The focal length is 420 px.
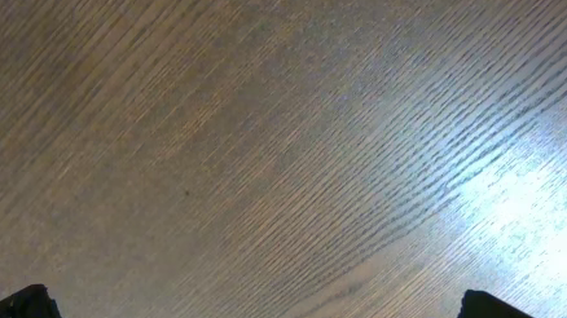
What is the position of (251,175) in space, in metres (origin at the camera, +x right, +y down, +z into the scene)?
(-0.017, 0.009, 0.224)

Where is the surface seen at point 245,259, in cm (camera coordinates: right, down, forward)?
(-2.2, 5.7, 23.7)

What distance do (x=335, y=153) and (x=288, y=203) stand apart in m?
0.04

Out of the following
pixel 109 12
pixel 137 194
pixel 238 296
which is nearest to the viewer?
pixel 109 12

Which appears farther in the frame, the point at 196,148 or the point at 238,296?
the point at 238,296

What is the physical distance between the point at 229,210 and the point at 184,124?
0.05m

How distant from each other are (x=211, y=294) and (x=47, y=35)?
0.16 meters

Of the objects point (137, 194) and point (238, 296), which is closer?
point (137, 194)

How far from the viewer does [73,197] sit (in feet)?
0.70

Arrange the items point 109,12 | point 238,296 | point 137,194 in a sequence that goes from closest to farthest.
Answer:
point 109,12
point 137,194
point 238,296

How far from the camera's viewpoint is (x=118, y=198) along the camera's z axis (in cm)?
21.8

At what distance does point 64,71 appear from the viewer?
0.20 m

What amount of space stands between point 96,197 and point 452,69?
0.20 m

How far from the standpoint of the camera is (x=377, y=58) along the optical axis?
0.713 feet

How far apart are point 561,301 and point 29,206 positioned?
320 millimetres

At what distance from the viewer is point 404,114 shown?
22.7 centimetres

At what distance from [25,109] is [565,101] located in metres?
0.28

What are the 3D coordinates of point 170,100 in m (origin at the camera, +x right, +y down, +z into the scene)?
(-0.057, -0.030, 0.208)

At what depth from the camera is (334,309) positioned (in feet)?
0.83

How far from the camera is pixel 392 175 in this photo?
0.23 meters

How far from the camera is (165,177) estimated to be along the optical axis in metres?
0.22

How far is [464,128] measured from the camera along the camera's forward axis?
0.767 feet

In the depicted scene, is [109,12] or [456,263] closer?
[109,12]
